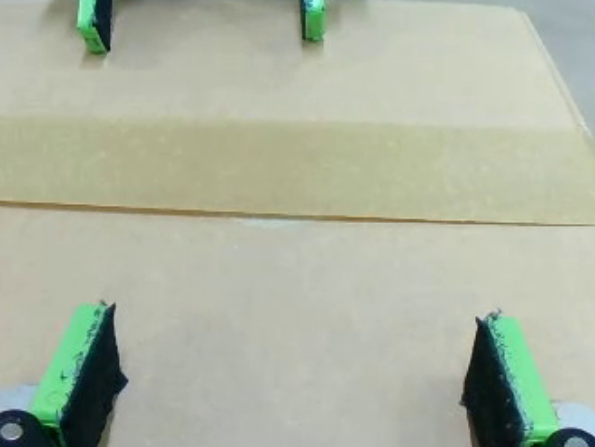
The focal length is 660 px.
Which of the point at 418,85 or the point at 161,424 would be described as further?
the point at 418,85

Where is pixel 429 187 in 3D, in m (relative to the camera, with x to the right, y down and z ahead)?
(0.042, -0.011, 0.204)

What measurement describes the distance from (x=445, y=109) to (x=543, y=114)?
0.038 meters

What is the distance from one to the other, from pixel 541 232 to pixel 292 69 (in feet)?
0.380

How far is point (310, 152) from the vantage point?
216 millimetres

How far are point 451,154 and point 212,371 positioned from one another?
11.0 cm

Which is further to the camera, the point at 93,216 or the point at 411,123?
the point at 411,123

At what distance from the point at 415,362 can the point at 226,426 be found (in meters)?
0.048

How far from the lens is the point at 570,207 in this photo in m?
0.198

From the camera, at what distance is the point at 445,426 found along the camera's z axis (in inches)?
5.75

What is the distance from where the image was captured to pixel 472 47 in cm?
26.5

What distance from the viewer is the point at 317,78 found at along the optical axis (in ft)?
0.809

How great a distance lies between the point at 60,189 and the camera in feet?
0.661

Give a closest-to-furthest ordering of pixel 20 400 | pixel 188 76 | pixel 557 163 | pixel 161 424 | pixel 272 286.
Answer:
1. pixel 20 400
2. pixel 161 424
3. pixel 272 286
4. pixel 557 163
5. pixel 188 76

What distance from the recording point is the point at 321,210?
7.74 inches

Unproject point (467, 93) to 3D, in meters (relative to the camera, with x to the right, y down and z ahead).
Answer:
(0.065, -0.048, 0.240)

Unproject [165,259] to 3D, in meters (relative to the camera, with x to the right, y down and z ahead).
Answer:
(-0.037, 0.010, 0.182)

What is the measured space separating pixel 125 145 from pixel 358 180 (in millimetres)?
79

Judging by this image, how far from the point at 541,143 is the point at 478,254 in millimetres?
61

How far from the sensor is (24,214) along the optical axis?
0.193 m

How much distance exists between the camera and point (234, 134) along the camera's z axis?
0.221 meters

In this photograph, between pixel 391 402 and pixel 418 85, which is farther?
pixel 418 85

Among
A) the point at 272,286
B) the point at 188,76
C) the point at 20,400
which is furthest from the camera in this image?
the point at 188,76
